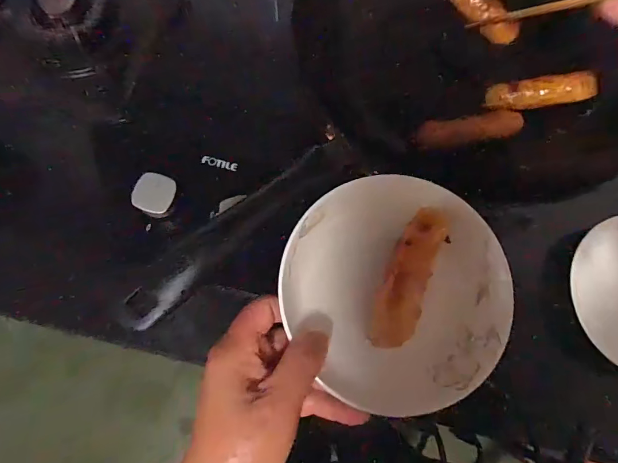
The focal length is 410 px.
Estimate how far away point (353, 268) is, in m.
0.259
